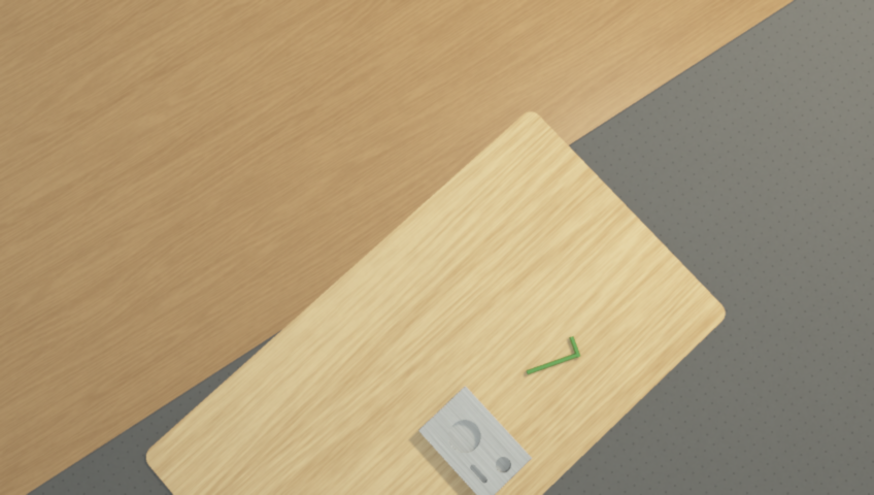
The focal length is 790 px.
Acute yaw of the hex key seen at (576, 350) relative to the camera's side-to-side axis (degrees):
19
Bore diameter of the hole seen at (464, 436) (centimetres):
2.9
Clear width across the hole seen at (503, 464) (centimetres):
1.4
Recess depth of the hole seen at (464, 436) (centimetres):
0.6
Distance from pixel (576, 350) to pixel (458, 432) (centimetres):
13.3
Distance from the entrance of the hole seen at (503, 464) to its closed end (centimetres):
0.9
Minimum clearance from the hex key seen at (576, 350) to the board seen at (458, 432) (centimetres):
4.9
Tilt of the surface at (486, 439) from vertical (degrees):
90
